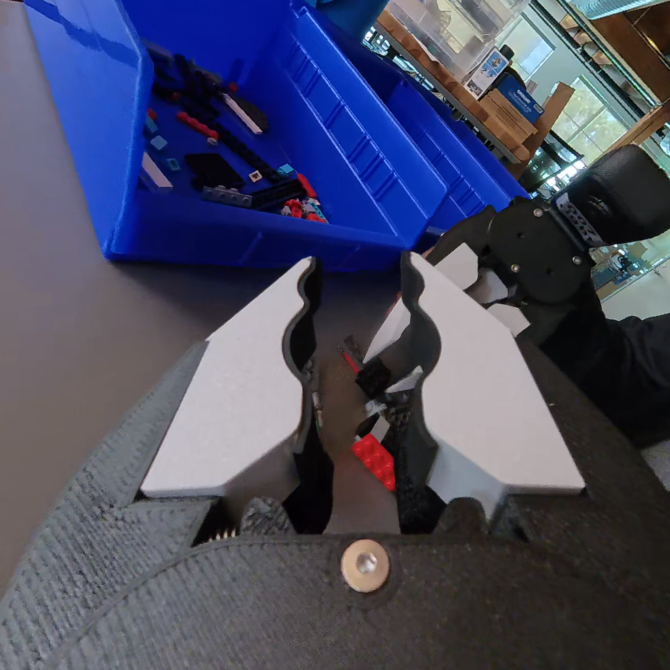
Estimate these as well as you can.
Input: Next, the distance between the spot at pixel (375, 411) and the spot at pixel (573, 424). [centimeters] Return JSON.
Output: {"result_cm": 16.9}
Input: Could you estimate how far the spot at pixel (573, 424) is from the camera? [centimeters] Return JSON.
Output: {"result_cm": 7.1}
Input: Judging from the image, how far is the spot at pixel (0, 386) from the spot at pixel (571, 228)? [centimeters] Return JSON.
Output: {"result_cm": 29.8}
